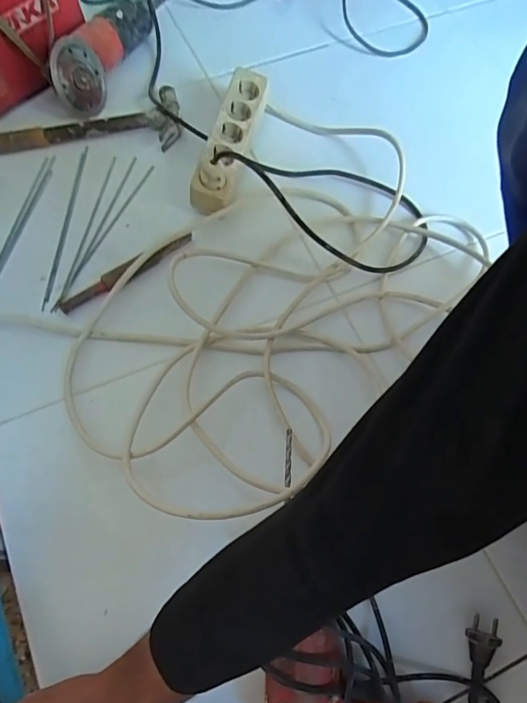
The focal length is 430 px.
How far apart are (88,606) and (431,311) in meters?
0.56

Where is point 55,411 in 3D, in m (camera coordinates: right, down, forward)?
(-0.264, 0.088, 0.562)

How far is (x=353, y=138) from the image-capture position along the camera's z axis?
76.5 cm

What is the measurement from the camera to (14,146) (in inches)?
31.29

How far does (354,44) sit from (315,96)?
0.344 ft

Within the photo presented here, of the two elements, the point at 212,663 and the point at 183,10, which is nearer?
the point at 212,663

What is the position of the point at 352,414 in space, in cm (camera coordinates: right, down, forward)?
(11.9, 9.1, 55.0)

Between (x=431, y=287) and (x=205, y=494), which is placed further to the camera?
(x=431, y=287)

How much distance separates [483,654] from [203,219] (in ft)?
2.21

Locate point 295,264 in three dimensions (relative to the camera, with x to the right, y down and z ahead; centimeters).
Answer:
(5.1, -11.2, 66.2)

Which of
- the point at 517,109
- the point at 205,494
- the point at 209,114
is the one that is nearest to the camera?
the point at 517,109

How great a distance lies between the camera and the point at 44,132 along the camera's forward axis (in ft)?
2.64

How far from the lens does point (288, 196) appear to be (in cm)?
73.4

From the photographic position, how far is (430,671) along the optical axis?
38.5 centimetres

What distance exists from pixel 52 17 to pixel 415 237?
2.314ft

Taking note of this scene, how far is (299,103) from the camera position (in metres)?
0.99

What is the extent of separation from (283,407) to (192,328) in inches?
6.40

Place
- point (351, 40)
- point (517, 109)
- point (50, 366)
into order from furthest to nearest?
point (351, 40)
point (50, 366)
point (517, 109)

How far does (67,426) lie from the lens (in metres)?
0.55

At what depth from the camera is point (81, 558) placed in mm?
474

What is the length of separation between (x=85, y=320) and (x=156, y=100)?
421mm

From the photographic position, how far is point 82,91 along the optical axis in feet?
2.67

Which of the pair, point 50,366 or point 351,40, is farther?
point 351,40
